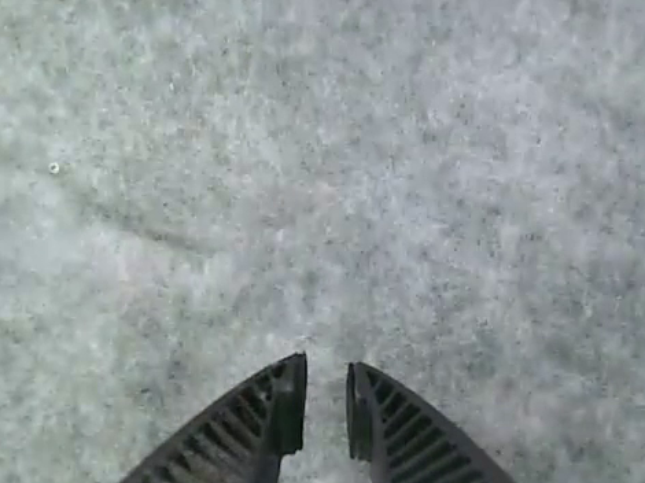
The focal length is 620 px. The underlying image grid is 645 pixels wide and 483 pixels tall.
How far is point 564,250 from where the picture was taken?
149mm

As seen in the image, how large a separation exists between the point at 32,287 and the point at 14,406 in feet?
0.095

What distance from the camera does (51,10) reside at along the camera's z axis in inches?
6.95

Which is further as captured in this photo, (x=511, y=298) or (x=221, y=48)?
(x=221, y=48)

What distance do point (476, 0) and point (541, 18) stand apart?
0.018 metres

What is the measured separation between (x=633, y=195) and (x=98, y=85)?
0.460 feet

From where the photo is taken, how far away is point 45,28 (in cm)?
17.6

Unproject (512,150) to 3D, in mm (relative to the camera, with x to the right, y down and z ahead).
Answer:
(48, -23, 155)

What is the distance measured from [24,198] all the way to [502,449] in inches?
5.29

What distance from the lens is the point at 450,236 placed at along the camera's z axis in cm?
15.2

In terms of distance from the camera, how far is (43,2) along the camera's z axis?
177 millimetres

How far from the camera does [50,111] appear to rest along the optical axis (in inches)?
6.70

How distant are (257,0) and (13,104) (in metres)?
0.069

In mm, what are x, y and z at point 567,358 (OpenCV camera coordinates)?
(59, 28, 143)

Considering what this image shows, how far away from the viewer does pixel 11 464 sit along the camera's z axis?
0.496ft

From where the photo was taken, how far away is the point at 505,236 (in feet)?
0.495

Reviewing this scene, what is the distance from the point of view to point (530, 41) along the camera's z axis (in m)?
0.161

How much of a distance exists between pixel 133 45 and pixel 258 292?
0.075 metres

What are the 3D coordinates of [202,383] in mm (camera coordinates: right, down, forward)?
(-29, 34, 151)
